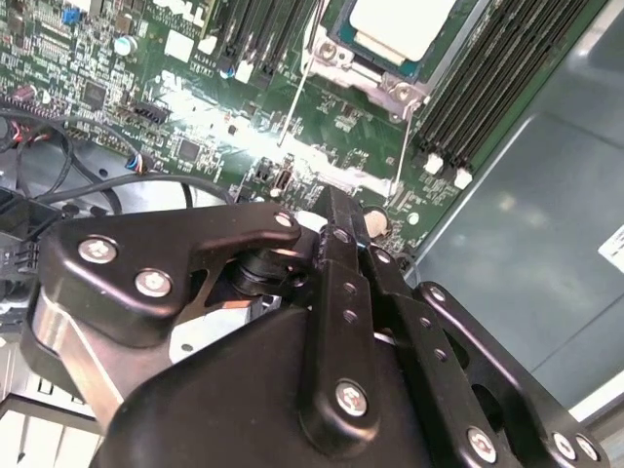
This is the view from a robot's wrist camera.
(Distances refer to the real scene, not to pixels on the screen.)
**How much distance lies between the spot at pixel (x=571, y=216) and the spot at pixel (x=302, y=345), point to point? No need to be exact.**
Roughly 0.15 meters.

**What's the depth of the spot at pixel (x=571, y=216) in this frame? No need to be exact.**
Roughly 0.16 meters.

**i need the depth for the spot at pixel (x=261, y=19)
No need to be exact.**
Roughly 0.20 meters.

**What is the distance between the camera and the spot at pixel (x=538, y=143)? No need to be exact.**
Roughly 0.20 meters.

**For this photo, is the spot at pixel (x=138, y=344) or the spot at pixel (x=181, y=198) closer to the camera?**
The spot at pixel (x=138, y=344).

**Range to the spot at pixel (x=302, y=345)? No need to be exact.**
Roughly 0.08 meters.

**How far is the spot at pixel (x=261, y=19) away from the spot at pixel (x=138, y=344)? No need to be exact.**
Roughly 0.18 meters.

